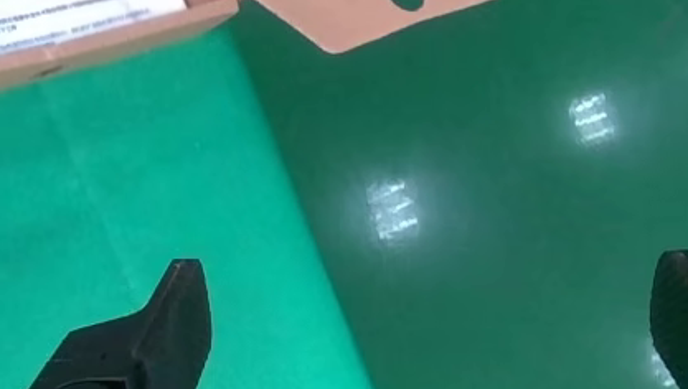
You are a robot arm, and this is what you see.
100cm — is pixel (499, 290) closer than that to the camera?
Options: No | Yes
Yes
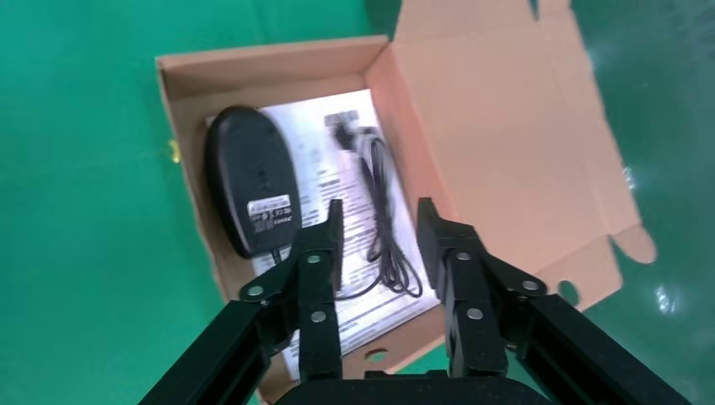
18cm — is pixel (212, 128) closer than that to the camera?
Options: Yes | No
No
